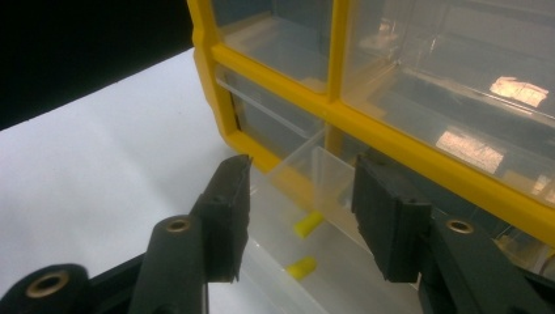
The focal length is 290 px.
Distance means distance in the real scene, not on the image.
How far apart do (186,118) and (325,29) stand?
24.7 cm

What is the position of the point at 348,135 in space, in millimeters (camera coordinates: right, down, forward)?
(44, -13, 174)

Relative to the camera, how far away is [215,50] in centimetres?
23.1

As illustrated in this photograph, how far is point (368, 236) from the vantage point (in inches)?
3.56

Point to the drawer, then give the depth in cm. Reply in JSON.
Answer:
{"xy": [327, 170], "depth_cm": 18.0}

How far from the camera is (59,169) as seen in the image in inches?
12.42

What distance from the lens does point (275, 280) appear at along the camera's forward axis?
0.384 feet

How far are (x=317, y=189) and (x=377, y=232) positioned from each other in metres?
0.12

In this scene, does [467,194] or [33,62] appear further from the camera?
[33,62]

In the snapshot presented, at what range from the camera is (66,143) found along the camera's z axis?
34.3cm

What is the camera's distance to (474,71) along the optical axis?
0.369ft

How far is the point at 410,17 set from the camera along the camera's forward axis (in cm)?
12.0

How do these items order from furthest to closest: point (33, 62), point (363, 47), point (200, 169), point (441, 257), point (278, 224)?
point (33, 62)
point (200, 169)
point (278, 224)
point (363, 47)
point (441, 257)

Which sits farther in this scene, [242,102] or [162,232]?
[242,102]

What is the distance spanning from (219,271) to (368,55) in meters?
0.12

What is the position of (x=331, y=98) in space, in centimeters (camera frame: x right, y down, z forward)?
(3.2, -3.4, 16.7)

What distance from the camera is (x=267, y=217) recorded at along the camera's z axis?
25.7 centimetres

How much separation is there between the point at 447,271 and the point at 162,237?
0.206 ft
